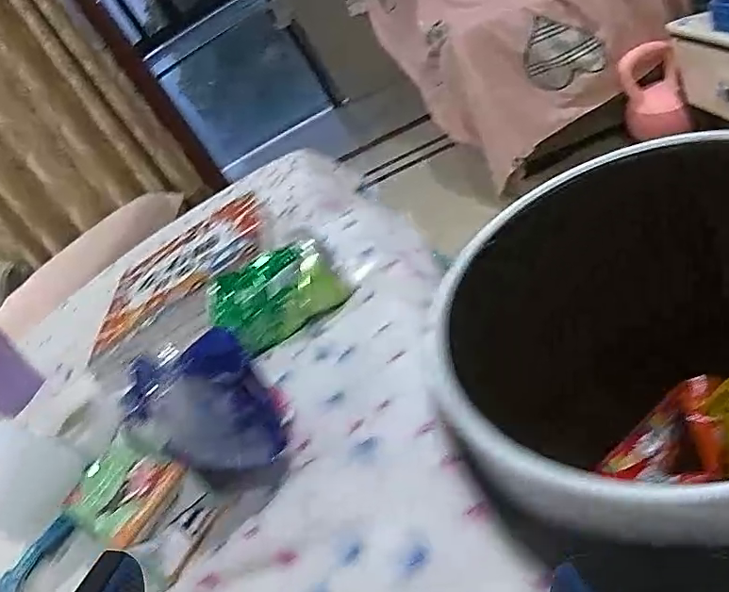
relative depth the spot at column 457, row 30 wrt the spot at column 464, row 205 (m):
-0.27
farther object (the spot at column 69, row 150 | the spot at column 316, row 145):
spot at column 316, row 145
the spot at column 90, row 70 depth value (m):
1.98
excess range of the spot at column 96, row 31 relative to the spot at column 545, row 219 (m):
1.78
